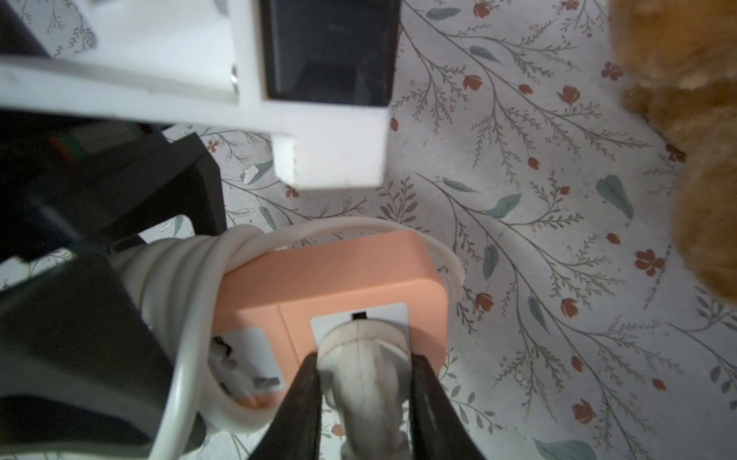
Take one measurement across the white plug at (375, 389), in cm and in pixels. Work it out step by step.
Physical span ≈ 2.8 cm
Edges: (321, 389), (409, 389)
Span in the image = 409 - 321 = 88 px
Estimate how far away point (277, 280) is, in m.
0.089
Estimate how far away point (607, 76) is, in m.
0.207
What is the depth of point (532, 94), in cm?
21.0
